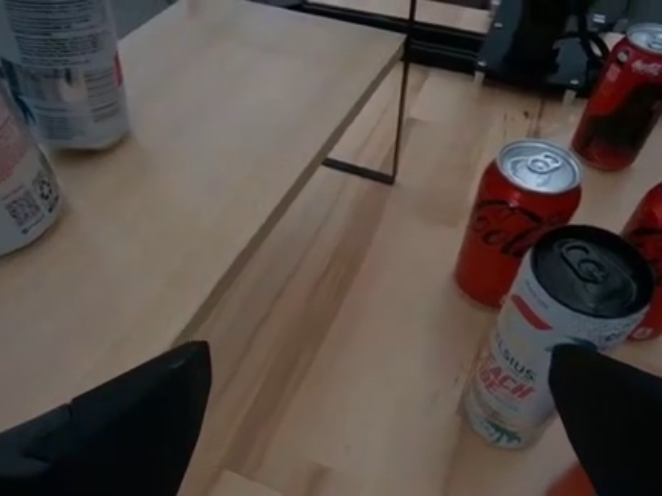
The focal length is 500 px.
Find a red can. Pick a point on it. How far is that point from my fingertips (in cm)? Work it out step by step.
Where the fingertips would meet: at (387, 369), depth: about 11.0 cm
Red can: at (647, 68), depth: about 42.7 cm
Ahead = object depth - fingertip depth = 42.7 - 11.0 = 31.7 cm
Right of the fingertips: about 25.5 cm
Down from the fingertips: about -20.4 cm
Total distance = sqrt(ahead^2 + right^2 + down^2) = sqrt(31.7^2 + 25.5^2 + (-20.4)^2) = 45.5 cm
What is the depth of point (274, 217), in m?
0.264
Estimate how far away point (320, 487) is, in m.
0.314
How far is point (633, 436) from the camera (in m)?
0.082
